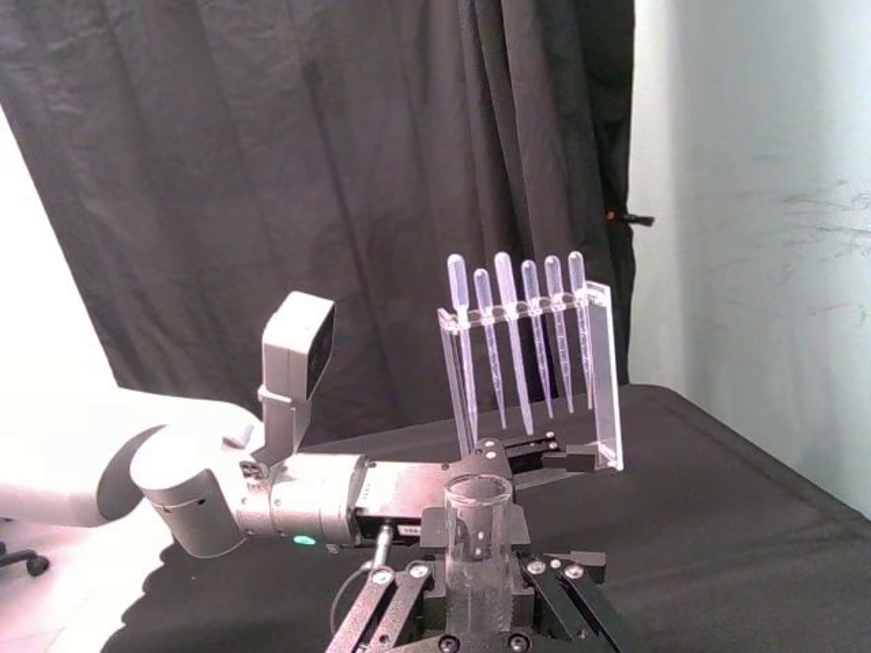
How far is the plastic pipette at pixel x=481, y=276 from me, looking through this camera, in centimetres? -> 49.7
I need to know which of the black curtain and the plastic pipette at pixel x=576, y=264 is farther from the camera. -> black curtain
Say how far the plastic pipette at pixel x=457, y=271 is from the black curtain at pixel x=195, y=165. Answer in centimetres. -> 94.6
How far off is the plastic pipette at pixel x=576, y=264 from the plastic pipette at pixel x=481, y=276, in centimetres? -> 9.6
